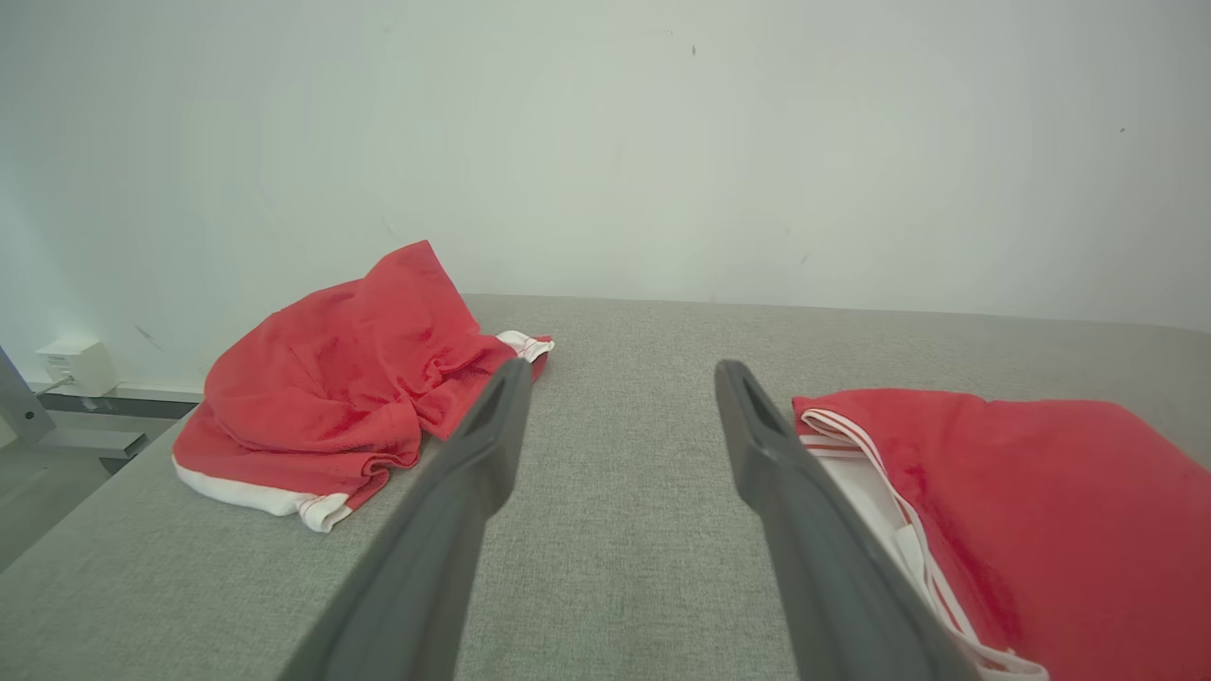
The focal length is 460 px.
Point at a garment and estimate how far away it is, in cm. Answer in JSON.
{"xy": [363, 367], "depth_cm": 31.0}
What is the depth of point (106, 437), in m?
0.653
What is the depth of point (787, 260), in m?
0.636
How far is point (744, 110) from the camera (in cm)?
55.1
